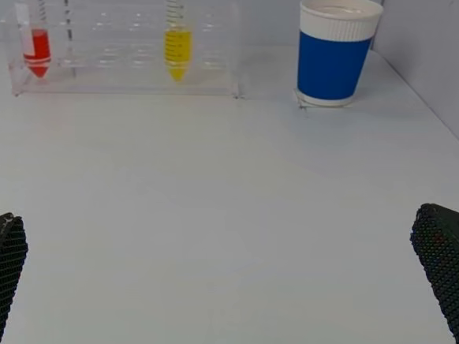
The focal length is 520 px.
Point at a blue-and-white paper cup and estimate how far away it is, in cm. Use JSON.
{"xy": [338, 21], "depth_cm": 46.1}
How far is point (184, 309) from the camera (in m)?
0.299
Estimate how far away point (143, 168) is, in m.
0.423
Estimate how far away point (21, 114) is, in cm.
50.1
